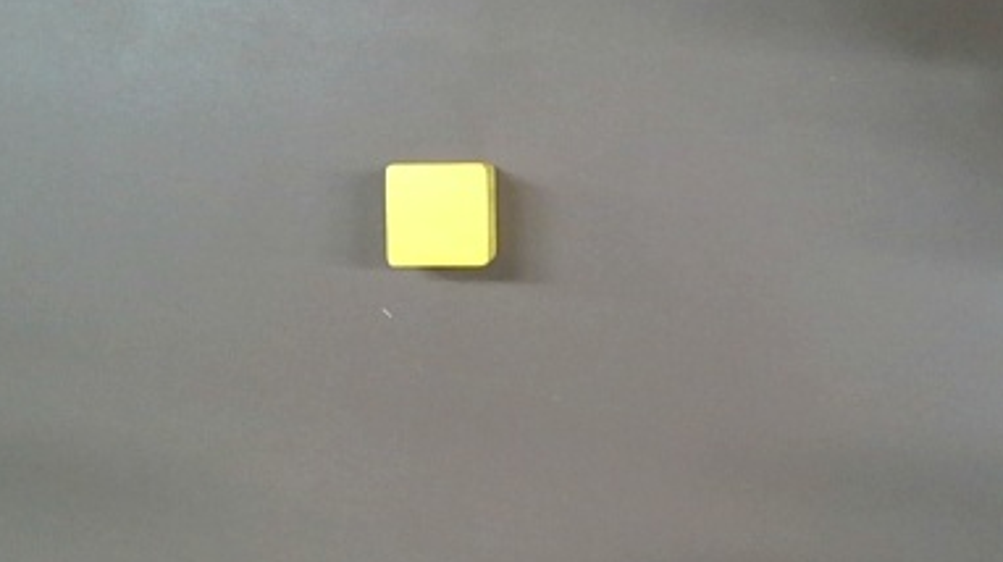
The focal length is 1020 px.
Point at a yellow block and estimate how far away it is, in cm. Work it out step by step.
Location: (439, 203)
Endpoints: (387, 215), (494, 215)
Apparent size = 494 - 387 = 107 px
Actual size ≈ 5.2 cm
Distance from the camera = focal length * actual size / apparent size = 1020 * 5.2 / 107 = 49.6 cm
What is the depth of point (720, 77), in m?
0.523
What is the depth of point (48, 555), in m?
0.578
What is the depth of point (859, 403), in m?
0.541
